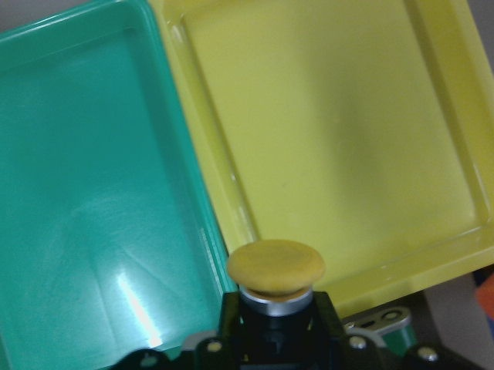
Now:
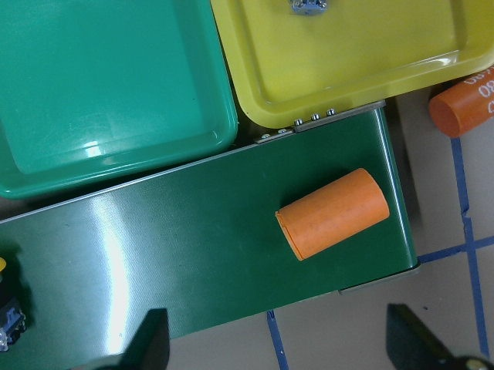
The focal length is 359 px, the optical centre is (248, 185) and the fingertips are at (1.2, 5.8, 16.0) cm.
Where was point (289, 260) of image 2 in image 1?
out of view
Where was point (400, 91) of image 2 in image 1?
[425, 285]
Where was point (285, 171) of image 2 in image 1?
out of view
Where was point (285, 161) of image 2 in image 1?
out of view
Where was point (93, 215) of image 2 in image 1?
out of view
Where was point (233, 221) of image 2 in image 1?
out of view
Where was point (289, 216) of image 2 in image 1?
out of view
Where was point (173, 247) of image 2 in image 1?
out of view
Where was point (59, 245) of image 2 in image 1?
out of view
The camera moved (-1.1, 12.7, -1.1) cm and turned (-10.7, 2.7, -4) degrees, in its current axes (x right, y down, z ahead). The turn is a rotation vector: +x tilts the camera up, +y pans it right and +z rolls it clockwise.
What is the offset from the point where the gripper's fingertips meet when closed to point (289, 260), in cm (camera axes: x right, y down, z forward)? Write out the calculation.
In image 1: out of view, so can't triangulate
Depth by eye ≈ 32.2 cm
Right of the camera = (x − centre x) × depth ÷ focal length = (289 − 248) × 32.2 ÷ 359 = 3.7 cm
Down from the camera = (y − centre y) × depth ÷ focal length = (260 − 185) × 32.2 ÷ 359 = 6.7 cm
From the fingertips = (right, down, depth) − fingertips = (3.7, 6.7, 32.2) − (1.2, 5.8, 16.0) = (2.5, 0.9, 16.2) cm
Between the fingers? no
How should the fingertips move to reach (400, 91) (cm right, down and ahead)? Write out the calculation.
In image 1: (425, 285)
Lens distortion: small
Without the rotation = (425, 285) rotated by (10.7, -2.7, 4) degrees = (394, 225)
Parallax in y = 225 − 91 = 134 px
Pixels from centre = 225 − 185 = 40 px
Depth = (focal length × move down − pixels from centre × move ahead) ÷ parallax = (359 × 12.7 − 40 × (-1.1)) ÷ 134 = (4559.3 − (-44)) ÷ 134 = 4603.3 ÷ 134 = 34.4 cm
Right of the camera = (x − centre x) × depth ÷ focal length = (400 − 248) × 34.4 ÷ 359 = 14.6 cm
Down from the camera = (y − centre y) × depth ÷ focal length = (91 − 185) × 34.4 ÷ 359 = -9.0 cm
From the fingertips = (right, down, depth) − fingertips = (14.6, -9.0, 34.4) − (1.2, 5.8, 16.0) = (13.4, -14.8, 18.4) cm
Between the fingers? no
